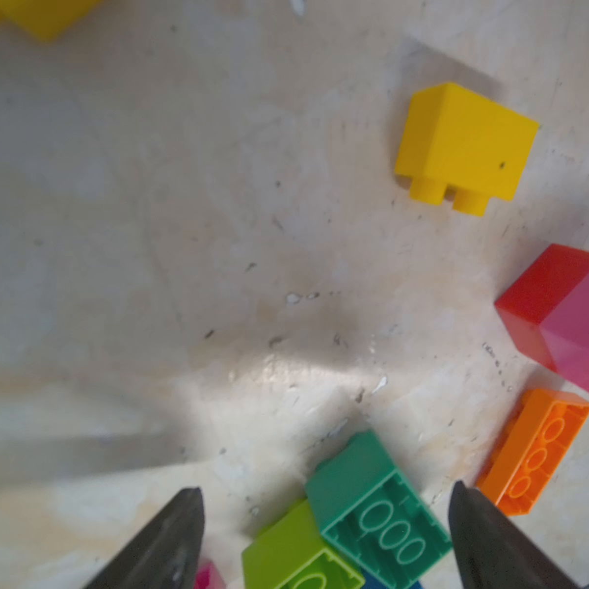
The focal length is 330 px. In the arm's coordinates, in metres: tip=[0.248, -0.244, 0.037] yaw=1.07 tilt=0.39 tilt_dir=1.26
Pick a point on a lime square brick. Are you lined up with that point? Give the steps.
Lime square brick: pixel (291, 551)
Going straight down, the gripper lands at: (295, 442)
Offset right in the picture ≈ -0.007 m
Offset up in the picture ≈ -0.032 m
Picture right, in the arm's axes = (cos(yaw), sin(yaw)) = (cos(1.07), sin(1.07)) = (0.480, 0.877)
Picture up, in the arm's axes = (-sin(yaw), cos(yaw)) = (-0.877, 0.480)
Move = offset right × picture right + offset up × picture up = -0.007 × (0.480, 0.877) + (-0.032) × (-0.877, 0.480) = (0.025, -0.021) m
New position = tip + move = (0.248, -0.244) + (0.025, -0.021) = (0.273, -0.265) m
Length of the move = √(0.025² + (-0.021)²) = 0.033 m
Lined up (within 0.02 m)? 0.033 ≥ 0.02, so no
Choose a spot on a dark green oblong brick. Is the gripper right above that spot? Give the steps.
Dark green oblong brick: pixel (373, 505)
Going straight down, the gripper lands at: (295, 442)
Offset right in the picture ≈ 0.019 m
Offset up in the picture ≈ -0.014 m
Picture right, in the arm's axes = (cos(yaw), sin(yaw)) = (cos(1.07), sin(1.07)) = (0.480, 0.877)
Picture up, in the arm's axes = (-sin(yaw), cos(yaw)) = (-0.877, 0.480)
Move = offset right × picture right + offset up × picture up = 0.019 × (0.480, 0.877) + (-0.014) × (-0.877, 0.480) = (0.021, 0.010) m
New position = tip + move = (0.248, -0.244) + (0.021, 0.010) = (0.269, -0.234) m
Length of the move = √(0.021² + 0.010²) = 0.023 m
Lined up (within 0.02 m)? 0.023 ≥ 0.02, so no
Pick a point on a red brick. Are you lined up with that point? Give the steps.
Red brick: pixel (534, 290)
Going straight down, the gripper lands at: (295, 442)
Offset right in the picture ≈ 0.087 m
Offset up in the picture ≈ 0.044 m
Picture right, in the arm's axes = (cos(yaw), sin(yaw)) = (cos(1.07), sin(1.07)) = (0.480, 0.877)
Picture up, in the arm's axes = (-sin(yaw), cos(yaw)) = (-0.877, 0.480)
Move = offset right × picture right + offset up × picture up = 0.087 × (0.480, 0.877) + 0.044 × (-0.877, 0.480) = (0.003, 0.097) m
New position = tip + move = (0.248, -0.244) + (0.003, 0.097) = (0.251, -0.147) m
Length of the move = √(0.003² + 0.097²) = 0.097 m
Lined up (within 0.02 m)? 0.097 ≥ 0.02, so no
